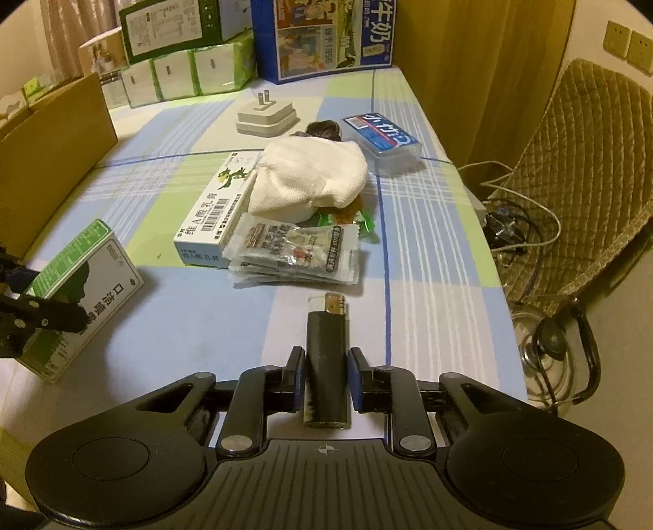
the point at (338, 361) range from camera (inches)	5.7
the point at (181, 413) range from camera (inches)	2.6
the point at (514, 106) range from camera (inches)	24.4
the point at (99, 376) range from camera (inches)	6.3
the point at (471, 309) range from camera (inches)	7.7
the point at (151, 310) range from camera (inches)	7.6
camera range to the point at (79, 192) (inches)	11.6
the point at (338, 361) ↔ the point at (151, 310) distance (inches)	5.6
